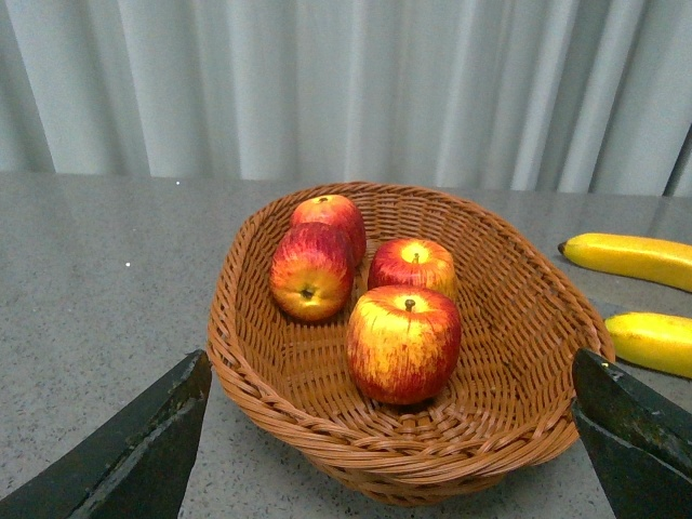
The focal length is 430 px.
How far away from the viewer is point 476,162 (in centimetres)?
67.5

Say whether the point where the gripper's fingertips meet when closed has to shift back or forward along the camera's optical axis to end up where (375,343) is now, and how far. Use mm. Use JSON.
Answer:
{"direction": "forward", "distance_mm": 132}

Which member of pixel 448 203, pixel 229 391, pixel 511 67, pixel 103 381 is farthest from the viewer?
pixel 511 67

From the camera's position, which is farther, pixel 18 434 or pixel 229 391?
pixel 18 434

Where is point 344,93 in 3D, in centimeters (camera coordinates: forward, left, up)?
(61.2, 0.2, 24.5)

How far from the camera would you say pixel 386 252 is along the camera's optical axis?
0.322 m

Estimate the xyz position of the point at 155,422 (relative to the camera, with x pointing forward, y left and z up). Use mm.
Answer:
(75, 33, -27)

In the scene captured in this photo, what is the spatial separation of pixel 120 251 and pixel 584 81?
64.5 centimetres

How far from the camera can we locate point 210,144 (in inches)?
26.71

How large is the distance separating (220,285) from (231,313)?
3.7cm

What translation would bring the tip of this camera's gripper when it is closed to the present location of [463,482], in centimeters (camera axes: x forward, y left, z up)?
(9.2, -4.4, -7.7)

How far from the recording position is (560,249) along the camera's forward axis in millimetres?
462

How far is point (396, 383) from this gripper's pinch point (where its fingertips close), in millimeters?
143

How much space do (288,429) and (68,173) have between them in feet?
2.212

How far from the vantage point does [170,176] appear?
0.671m

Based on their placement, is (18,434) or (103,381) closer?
(18,434)

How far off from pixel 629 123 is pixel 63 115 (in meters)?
0.834

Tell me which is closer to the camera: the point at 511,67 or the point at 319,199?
the point at 319,199

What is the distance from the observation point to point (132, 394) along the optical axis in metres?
0.284

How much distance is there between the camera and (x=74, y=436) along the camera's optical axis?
10.01 inches

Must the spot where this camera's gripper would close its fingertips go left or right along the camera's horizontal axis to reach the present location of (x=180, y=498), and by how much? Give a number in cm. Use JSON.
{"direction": "left", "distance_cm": 4.2}

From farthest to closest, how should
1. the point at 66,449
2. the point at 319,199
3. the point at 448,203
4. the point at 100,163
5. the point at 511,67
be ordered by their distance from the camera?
the point at 100,163
the point at 511,67
the point at 448,203
the point at 319,199
the point at 66,449

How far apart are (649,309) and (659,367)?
0.316ft

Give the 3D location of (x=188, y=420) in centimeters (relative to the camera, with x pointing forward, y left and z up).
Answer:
(8.7, 3.2, -3.1)

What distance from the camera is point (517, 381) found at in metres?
0.289

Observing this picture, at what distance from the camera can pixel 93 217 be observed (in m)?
0.528

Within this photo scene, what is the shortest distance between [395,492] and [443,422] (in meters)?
0.069
